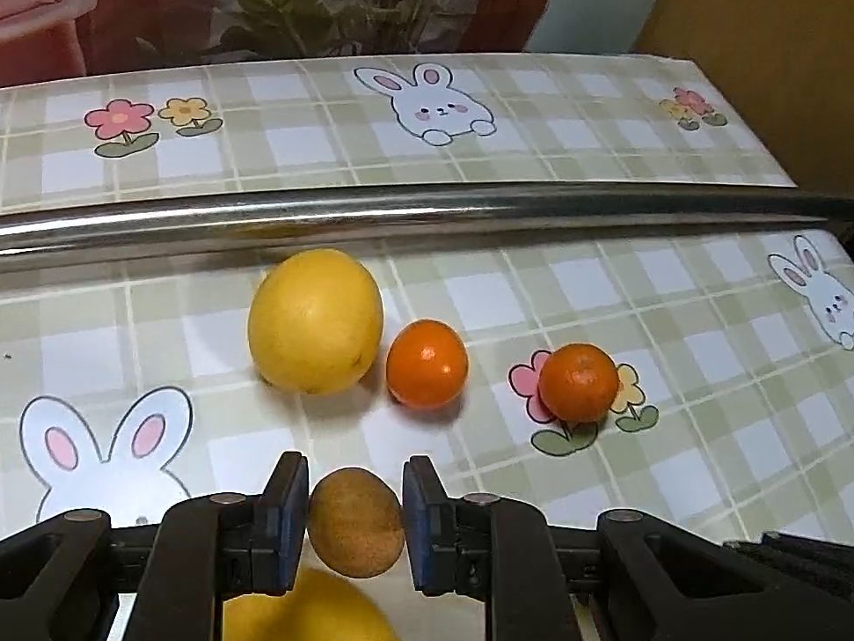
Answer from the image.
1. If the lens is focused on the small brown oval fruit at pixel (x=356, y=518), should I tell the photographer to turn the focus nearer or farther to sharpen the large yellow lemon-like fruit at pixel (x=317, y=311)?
farther
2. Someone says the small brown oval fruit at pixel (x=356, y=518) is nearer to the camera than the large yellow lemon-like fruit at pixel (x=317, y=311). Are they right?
yes
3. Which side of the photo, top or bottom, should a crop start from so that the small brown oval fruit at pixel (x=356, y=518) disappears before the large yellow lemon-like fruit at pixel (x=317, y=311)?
bottom
